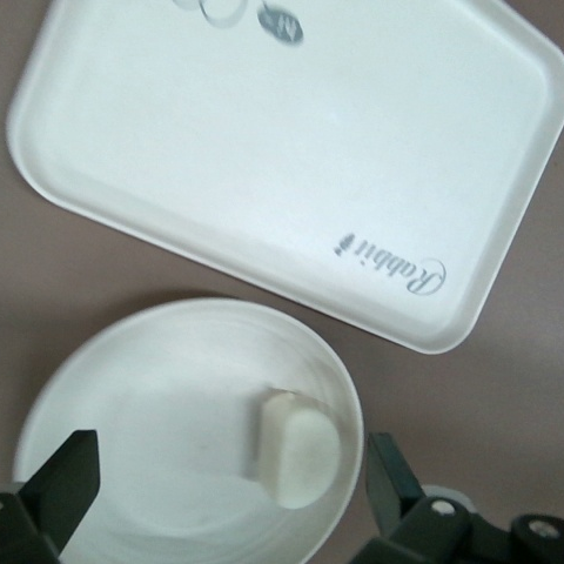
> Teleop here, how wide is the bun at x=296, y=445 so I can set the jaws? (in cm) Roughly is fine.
Approximately 5 centimeters.
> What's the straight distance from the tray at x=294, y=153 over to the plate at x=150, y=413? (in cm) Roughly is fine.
~17 centimeters
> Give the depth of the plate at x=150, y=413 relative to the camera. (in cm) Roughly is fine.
The camera is 26 centimeters from the plate at x=150, y=413.
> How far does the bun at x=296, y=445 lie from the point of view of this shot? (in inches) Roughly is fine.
I'd estimate 10 inches.
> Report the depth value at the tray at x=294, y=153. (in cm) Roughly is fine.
The camera is 27 centimeters from the tray at x=294, y=153.
